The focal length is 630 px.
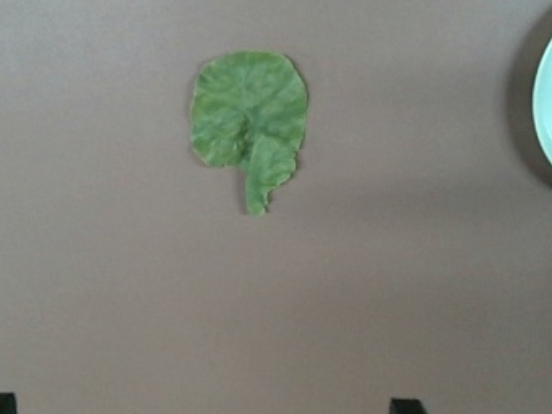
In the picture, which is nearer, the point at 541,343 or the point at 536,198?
the point at 536,198

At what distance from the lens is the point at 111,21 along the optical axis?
53.8 cm

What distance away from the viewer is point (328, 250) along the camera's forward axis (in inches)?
23.64

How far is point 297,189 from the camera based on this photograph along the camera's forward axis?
0.584 metres

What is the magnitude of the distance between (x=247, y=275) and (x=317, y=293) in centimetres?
7.0

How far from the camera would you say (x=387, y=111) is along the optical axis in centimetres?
56.9

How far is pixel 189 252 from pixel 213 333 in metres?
0.086

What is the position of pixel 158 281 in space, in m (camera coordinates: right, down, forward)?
(-0.114, 0.072, 0.601)

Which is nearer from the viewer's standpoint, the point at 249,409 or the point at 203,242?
the point at 203,242

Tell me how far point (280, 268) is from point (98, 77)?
24.3 cm

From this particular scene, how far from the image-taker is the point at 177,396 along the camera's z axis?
634 mm

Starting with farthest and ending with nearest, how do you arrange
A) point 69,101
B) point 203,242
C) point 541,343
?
point 541,343 > point 203,242 > point 69,101

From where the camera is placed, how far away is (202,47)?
1.796 ft

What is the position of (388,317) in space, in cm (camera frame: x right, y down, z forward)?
(10.9, 10.7, 62.0)

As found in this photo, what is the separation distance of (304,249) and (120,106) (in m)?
0.215

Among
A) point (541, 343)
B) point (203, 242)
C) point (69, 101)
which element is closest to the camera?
point (69, 101)

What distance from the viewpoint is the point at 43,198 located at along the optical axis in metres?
0.576

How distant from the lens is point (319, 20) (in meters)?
0.545

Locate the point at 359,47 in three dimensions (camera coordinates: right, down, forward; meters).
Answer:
(0.073, -0.140, 0.553)

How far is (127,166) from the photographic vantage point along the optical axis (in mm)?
571

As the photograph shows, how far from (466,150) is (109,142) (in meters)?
0.325

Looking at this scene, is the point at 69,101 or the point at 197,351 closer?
the point at 69,101

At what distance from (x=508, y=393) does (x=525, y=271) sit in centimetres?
13.0
